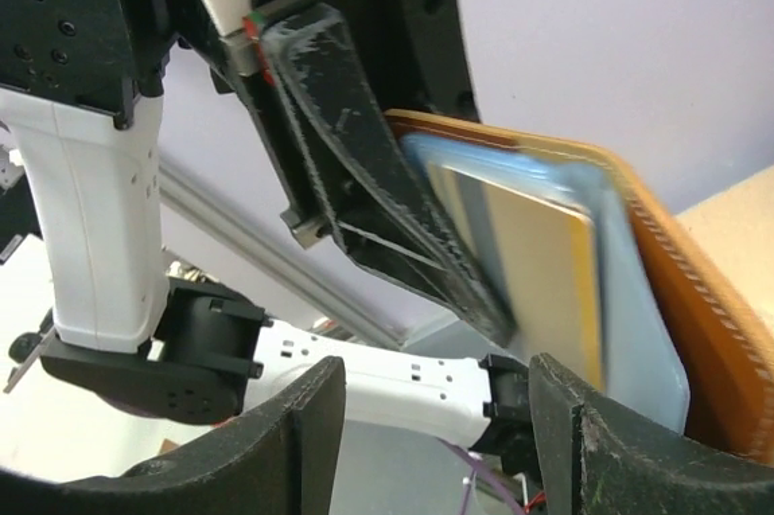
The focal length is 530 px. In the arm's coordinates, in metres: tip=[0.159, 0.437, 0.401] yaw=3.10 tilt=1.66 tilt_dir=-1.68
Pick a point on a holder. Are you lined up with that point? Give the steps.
Holder: at (722, 334)
Going straight down, the gripper lands: below the image
Offset right in the image ≈ 0.069 m
Offset up in the image ≈ -0.031 m (measured parallel to the ground, though from here the point appears above the landing spot)
Image right, in the arm's axes = (cos(yaw), sin(yaw)) = (cos(3.10), sin(3.10)) = (-0.999, 0.042)
Image up, in the arm's axes = (-sin(yaw), cos(yaw)) = (-0.042, -0.999)
Move = offset right · image right + offset up · image up = 0.069 · (-0.999, 0.042) + (-0.031) · (-0.042, -0.999) = (-0.068, 0.034) m
Goal = tip + move = (0.159, 0.437) + (-0.068, 0.034) = (0.091, 0.471) m
Length of the move = √((-0.068)² + 0.034²) = 0.076 m
Lined up (within 0.02 m)? 0.076 ≥ 0.02, so no
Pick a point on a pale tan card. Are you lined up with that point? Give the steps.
Pale tan card: at (531, 265)
Going straight down, the gripper lands: below the image
Offset right in the image ≈ 0.032 m
Offset up in the image ≈ 0.021 m
Image right, in the arm's axes = (cos(yaw), sin(yaw)) = (cos(3.10), sin(3.10)) = (-0.999, 0.042)
Image up, in the arm's axes = (-sin(yaw), cos(yaw)) = (-0.042, -0.999)
Move = offset right · image right + offset up · image up = 0.032 · (-0.999, 0.042) + 0.021 · (-0.042, -0.999) = (-0.033, -0.020) m
Goal = tip + move = (0.159, 0.437) + (-0.033, -0.020) = (0.126, 0.417) m
Length of the move = √((-0.033)² + (-0.020)²) = 0.039 m
Lined up (within 0.02 m)? 0.039 ≥ 0.02, so no
